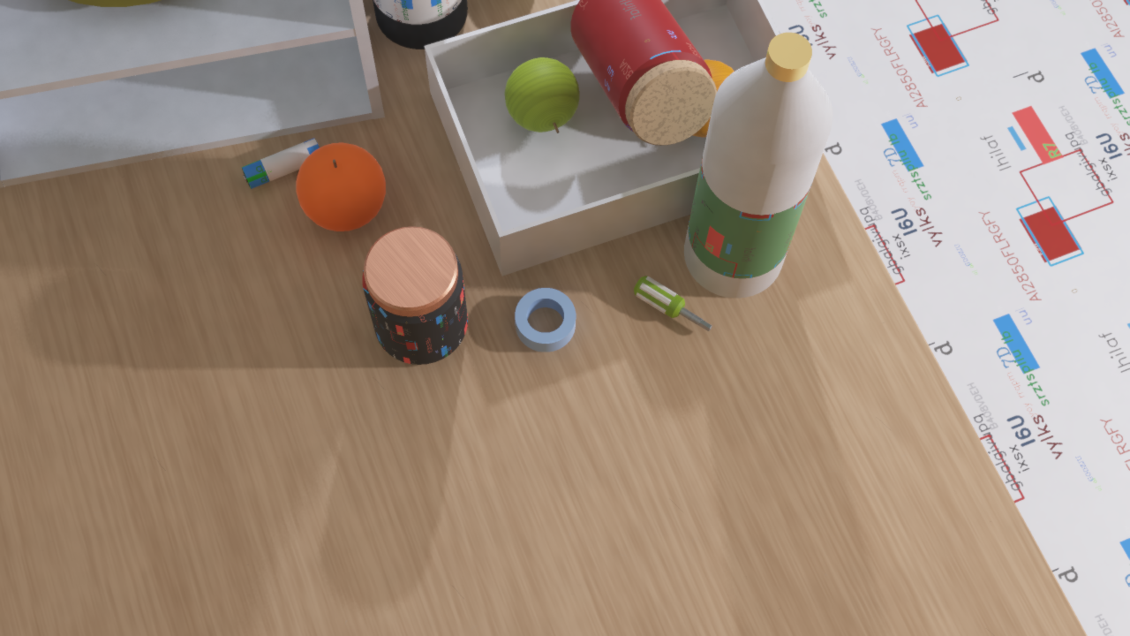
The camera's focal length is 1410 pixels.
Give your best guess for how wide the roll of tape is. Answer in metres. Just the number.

0.05

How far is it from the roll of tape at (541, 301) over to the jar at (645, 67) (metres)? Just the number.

0.22

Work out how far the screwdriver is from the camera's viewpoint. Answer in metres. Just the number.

1.21

